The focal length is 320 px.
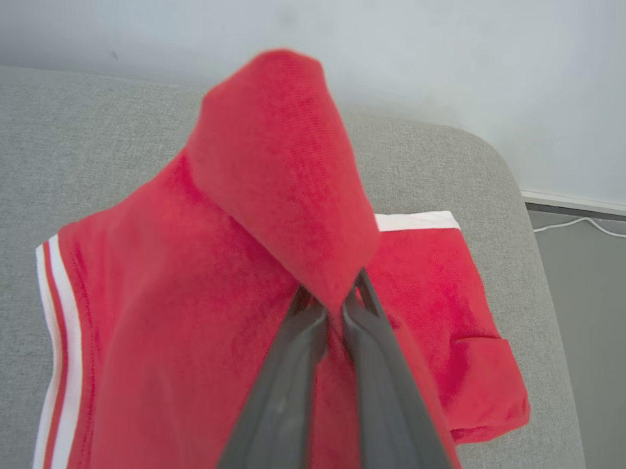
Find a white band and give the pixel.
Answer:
(424, 221)

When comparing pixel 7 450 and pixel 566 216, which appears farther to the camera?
pixel 566 216

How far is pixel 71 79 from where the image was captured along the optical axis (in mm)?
287

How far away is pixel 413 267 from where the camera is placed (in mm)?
230

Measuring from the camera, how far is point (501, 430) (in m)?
0.192

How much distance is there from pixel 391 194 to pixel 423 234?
2.22 inches

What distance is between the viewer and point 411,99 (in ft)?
1.446

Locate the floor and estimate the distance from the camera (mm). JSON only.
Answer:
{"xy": [613, 339], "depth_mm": 721}

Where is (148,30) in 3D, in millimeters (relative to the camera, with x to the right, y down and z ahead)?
(-186, -230, 372)

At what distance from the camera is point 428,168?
306 millimetres

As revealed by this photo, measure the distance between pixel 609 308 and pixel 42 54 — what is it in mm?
1221

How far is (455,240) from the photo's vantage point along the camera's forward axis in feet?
0.785

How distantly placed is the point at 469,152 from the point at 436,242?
157mm

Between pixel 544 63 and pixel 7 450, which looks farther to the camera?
pixel 544 63

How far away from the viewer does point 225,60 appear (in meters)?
0.405

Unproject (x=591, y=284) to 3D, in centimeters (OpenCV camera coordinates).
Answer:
(73.0, 13.2, 76.2)

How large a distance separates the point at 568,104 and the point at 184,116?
0.507m

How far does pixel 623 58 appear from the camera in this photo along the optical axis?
1.138 feet

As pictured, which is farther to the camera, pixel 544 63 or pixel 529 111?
pixel 529 111
